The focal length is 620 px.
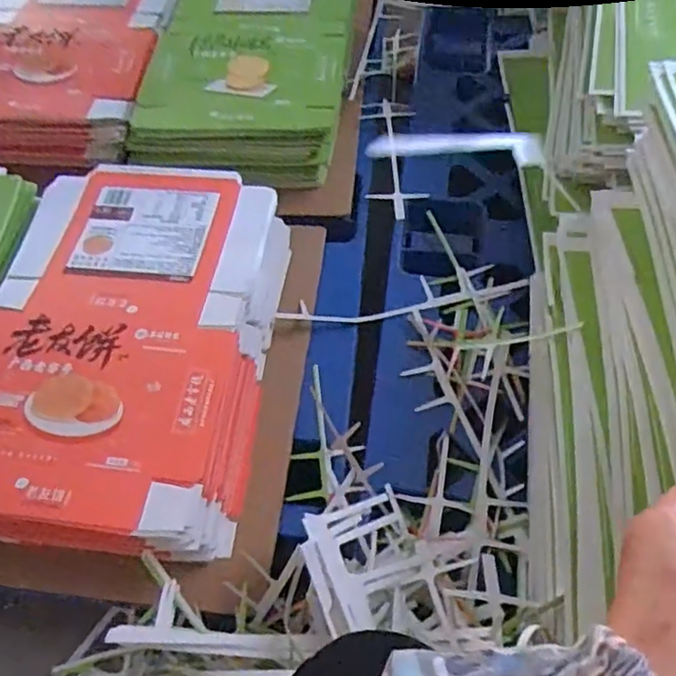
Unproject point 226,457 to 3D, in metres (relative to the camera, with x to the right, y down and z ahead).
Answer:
(-0.120, 0.128, 0.655)

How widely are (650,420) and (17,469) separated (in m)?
0.596

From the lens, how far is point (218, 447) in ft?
2.077

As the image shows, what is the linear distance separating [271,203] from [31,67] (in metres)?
0.478

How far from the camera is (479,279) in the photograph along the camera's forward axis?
0.862 m

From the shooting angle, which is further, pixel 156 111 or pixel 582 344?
pixel 156 111

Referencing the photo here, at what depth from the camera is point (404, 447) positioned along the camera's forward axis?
0.742 m

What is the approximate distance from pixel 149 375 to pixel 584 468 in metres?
0.432

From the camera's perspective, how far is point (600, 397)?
0.581 metres

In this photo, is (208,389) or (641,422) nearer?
(641,422)

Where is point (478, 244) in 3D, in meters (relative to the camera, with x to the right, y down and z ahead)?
(0.208, -0.137, 0.922)

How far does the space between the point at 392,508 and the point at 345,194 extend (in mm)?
509

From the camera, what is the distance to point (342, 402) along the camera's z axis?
0.778 meters

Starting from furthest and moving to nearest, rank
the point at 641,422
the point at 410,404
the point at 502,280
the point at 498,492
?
the point at 502,280
the point at 410,404
the point at 498,492
the point at 641,422

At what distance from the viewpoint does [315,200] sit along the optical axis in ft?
3.141

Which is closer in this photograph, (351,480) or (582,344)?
(582,344)

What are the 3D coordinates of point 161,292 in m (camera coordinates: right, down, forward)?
(-0.198, -0.051, 0.690)

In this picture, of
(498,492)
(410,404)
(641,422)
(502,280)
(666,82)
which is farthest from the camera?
(502,280)

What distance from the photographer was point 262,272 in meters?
0.758

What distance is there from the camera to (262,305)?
2.518 feet

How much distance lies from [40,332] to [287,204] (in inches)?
16.40

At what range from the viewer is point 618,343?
567 mm

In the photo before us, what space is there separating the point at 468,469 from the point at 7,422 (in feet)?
1.674
